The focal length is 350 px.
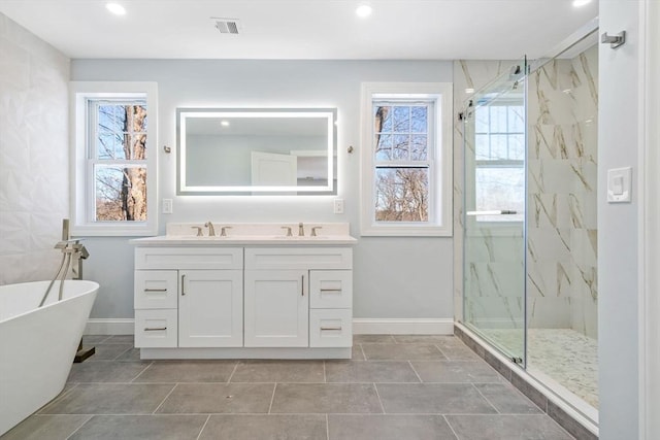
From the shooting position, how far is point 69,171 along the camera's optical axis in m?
2.88

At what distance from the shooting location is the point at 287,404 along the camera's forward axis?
1.83 meters

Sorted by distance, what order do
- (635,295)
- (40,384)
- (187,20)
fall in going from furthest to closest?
(187,20) > (40,384) > (635,295)

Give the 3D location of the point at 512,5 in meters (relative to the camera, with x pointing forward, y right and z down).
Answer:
(2.17, 1.12, -1.32)

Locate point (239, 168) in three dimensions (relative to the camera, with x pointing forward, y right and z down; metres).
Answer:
(2.94, -0.75, -0.43)

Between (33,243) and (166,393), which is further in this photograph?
(33,243)

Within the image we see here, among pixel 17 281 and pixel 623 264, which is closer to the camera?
pixel 623 264

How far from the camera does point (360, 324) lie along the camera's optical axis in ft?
9.57

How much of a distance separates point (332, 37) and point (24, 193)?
95.7 inches

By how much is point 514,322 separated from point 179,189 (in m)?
2.67

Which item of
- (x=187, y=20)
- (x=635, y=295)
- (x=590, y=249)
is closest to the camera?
(x=635, y=295)

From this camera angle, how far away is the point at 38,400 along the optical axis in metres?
1.76

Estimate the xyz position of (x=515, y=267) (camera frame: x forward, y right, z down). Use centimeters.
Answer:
(237, 124, 32)

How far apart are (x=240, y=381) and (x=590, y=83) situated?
329 cm

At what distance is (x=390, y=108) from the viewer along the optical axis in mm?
3086

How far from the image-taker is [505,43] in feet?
8.71

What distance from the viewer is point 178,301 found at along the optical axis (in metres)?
2.34

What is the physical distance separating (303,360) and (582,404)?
155 centimetres

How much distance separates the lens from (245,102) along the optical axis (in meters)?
2.92

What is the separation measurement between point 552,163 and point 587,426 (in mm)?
2034

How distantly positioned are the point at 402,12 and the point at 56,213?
9.58 ft

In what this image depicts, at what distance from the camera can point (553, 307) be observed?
2.86m

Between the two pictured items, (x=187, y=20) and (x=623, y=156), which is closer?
(x=623, y=156)
